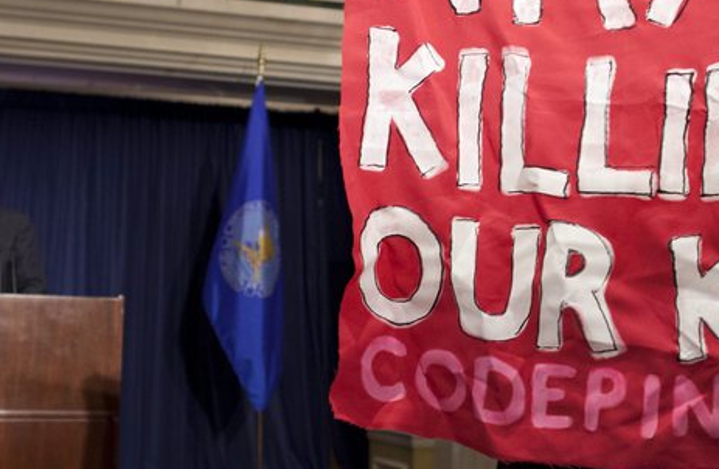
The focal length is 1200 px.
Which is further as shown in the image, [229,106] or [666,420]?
[229,106]

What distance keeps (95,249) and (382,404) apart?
22.2 feet

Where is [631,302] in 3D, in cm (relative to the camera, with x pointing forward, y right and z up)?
(156, 35, -9)

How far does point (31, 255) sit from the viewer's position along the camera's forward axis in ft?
15.9

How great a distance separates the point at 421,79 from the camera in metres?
1.60

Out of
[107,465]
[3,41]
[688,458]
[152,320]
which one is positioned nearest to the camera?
[688,458]

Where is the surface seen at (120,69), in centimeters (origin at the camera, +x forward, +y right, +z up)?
(730, -147, 102)

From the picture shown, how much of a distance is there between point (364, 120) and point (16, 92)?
6.77m

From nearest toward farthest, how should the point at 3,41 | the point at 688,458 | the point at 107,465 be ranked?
the point at 688,458, the point at 107,465, the point at 3,41

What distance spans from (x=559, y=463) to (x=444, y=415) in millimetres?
164

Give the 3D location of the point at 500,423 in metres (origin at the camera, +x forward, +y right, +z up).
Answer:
(1.54, 0.18, -0.24)

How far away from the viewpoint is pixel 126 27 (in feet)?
23.2

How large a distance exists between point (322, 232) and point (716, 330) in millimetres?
7127

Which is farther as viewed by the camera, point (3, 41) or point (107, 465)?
point (3, 41)

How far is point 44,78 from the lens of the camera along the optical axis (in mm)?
7670

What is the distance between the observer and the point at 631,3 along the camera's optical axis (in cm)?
159

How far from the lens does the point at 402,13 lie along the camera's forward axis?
162 cm

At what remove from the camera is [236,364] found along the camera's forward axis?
22.4 ft

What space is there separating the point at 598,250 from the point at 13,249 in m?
3.71

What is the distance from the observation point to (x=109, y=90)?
8.05 meters

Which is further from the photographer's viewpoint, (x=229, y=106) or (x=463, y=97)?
(x=229, y=106)

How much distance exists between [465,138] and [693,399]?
1.46 ft

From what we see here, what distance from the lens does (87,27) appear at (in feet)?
22.9
